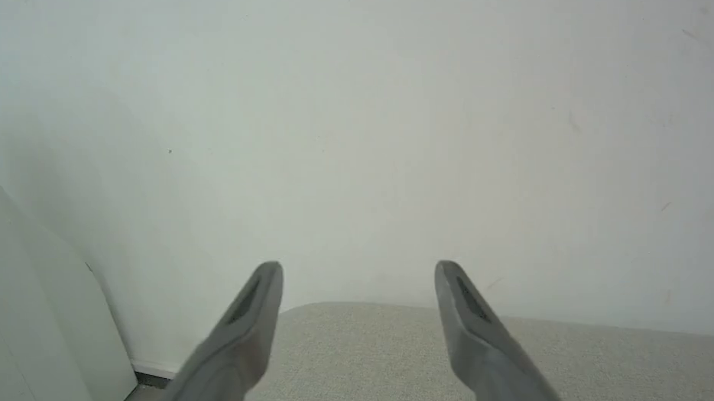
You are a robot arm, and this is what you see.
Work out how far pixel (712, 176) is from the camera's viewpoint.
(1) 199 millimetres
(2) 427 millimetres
2
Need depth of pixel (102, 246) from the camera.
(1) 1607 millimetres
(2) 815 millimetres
2
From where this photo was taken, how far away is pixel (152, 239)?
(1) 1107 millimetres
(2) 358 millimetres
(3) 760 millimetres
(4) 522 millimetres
3
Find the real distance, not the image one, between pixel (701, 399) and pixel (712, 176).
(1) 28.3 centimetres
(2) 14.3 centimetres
1
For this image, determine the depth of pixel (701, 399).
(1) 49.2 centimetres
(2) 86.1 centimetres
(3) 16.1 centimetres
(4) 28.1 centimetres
4
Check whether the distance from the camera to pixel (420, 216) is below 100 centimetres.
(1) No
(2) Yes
2
